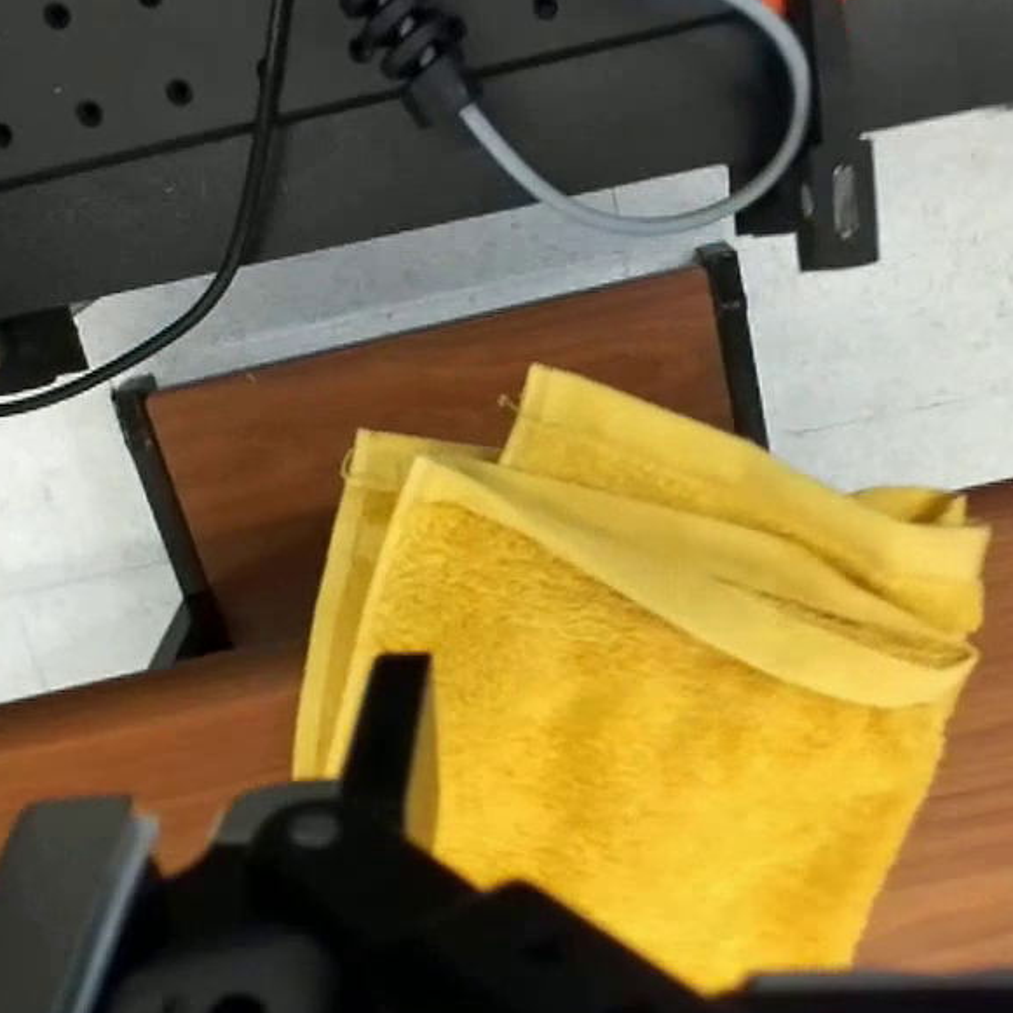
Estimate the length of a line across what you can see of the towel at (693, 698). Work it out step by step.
Physical span ≈ 17.9 cm
Opposite edges: (324, 581), (934, 775)
Span in pixels = sqrt((934 - 324)^2 + (775 - 581)^2) = 640 px
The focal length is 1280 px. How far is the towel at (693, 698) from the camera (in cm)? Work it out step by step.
Distance from the camera = focal length * physical span / span in pixels = 1280 * 17.9 / 640 = 35.8 cm
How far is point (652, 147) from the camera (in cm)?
34.7
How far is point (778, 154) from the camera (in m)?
0.319
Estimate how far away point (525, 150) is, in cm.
34.6
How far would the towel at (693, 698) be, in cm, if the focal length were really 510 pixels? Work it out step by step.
Distance from the camera = focal length * physical span / span in pixels = 510 * 17.9 / 640 = 14.3 cm
